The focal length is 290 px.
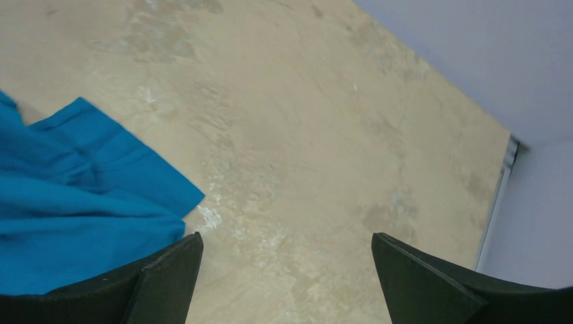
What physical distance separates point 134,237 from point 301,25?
14.57 inches

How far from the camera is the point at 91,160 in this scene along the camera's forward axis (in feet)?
0.982

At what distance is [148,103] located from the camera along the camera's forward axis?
0.339 m

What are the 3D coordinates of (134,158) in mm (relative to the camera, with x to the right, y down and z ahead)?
(-170, -7, 314)

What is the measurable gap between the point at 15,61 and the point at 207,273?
301 millimetres

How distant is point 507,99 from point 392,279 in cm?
52.6

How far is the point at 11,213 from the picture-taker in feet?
0.740

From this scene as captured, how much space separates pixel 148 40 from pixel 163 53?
25 mm

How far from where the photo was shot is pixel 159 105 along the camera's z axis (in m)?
0.342

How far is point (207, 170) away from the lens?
340 millimetres

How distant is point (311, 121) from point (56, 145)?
0.285 meters

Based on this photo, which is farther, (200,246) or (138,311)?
(200,246)

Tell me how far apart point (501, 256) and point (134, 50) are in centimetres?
60.1

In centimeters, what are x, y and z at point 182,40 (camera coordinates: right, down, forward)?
(-14.0, -16.0, 37.4)

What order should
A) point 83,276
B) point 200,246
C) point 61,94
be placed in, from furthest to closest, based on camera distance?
1. point 61,94
2. point 83,276
3. point 200,246

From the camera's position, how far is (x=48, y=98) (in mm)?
306

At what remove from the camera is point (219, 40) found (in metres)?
0.391

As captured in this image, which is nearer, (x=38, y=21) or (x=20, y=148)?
(x=20, y=148)

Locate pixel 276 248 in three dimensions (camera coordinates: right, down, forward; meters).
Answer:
(-0.018, 0.097, 0.341)

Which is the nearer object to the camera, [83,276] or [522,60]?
[83,276]

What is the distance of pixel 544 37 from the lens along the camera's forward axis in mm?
400

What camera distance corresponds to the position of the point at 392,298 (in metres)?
0.114

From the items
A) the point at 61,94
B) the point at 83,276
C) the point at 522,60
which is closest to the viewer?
the point at 83,276
